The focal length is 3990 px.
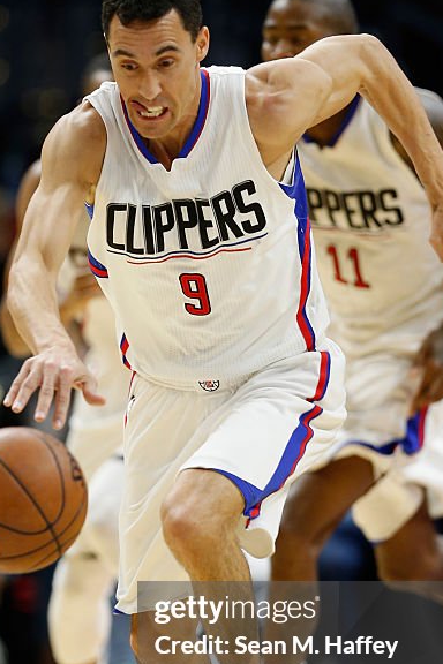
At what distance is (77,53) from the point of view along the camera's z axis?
27664 mm

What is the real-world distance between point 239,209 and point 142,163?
0.25 metres

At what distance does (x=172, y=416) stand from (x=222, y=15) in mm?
16534

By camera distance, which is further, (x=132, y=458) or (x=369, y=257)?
(x=369, y=257)

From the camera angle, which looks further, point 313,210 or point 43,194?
point 313,210

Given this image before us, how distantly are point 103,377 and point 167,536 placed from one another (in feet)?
15.4

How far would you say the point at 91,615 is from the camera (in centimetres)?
1368

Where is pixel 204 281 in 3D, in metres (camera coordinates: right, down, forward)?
(-0.04, -0.12, 9.26)

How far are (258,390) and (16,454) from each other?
112cm

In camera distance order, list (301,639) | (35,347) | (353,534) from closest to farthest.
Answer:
(35,347), (301,639), (353,534)

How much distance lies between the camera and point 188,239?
921cm

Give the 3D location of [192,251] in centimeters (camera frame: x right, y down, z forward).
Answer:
(-7, -19, 922)

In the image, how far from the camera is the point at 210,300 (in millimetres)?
9301

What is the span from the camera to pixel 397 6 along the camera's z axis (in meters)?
24.8

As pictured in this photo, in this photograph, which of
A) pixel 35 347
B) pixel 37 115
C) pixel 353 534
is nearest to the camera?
pixel 35 347

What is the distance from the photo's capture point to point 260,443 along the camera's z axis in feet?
29.3

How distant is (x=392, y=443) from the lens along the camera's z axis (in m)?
12.0

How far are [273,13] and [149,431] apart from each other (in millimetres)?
2536

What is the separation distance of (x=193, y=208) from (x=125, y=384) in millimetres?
3869

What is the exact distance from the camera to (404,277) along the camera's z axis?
40.6ft

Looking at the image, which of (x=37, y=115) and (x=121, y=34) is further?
(x=37, y=115)

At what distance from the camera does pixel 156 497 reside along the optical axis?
9.42 meters

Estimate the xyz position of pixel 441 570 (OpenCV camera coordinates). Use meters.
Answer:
(0.70, 0.75, 12.62)
